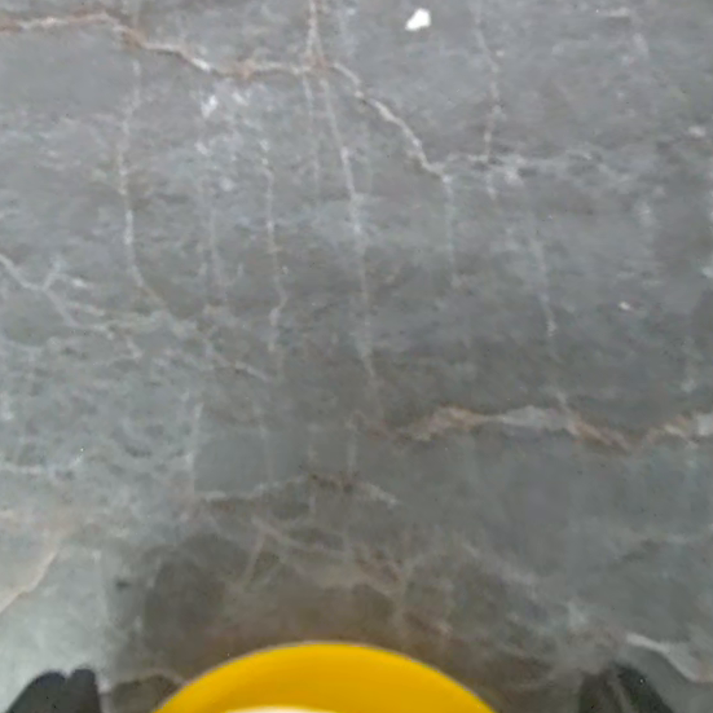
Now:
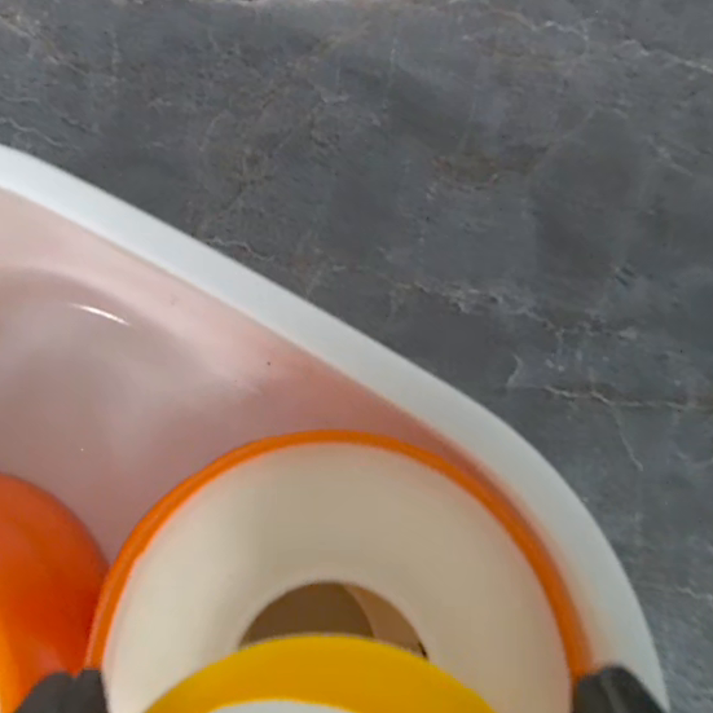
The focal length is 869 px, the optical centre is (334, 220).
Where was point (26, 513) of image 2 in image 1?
out of view
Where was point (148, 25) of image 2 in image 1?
out of view
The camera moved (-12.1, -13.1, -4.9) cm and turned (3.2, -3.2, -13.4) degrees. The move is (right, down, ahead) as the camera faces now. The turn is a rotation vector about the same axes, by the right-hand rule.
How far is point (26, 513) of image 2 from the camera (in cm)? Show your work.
In image 1: out of view, so can't triangulate
Depth by eye ~ 16.1 cm
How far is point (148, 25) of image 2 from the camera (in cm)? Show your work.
In image 1: out of view, so can't triangulate
Depth by eye ~ 20.0 cm
